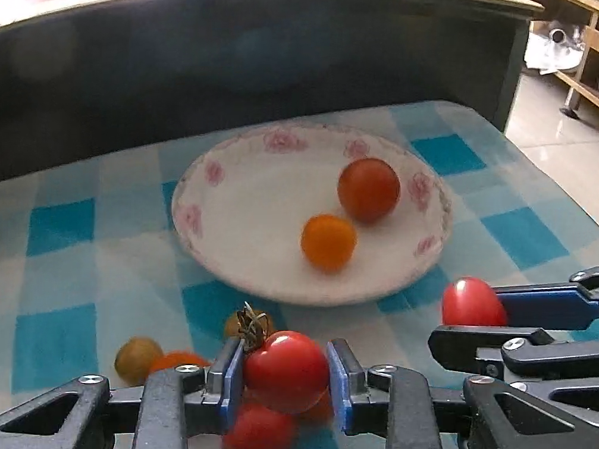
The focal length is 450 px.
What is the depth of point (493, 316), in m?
0.17
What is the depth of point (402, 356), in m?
0.24
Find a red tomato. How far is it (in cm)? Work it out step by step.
Position in the image: (285, 374)
Edge pixels: (259, 400), (318, 346)
Size in pixels = sqrt((318 - 259)^2 + (400 - 346)^2) = 80 px
Actual size: about 2.6 cm
Distance = focal length * actual size / size in pixels = 450 * 2.6 / 80 = 14.6 cm
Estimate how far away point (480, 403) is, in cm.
8.3
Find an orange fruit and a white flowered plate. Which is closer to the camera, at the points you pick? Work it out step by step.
Orange fruit: pixel (328, 238), depth: about 25.9 cm
White flowered plate: pixel (242, 203), depth: about 31.6 cm
Comparison: 25.9 < 31.6
Answer: orange fruit
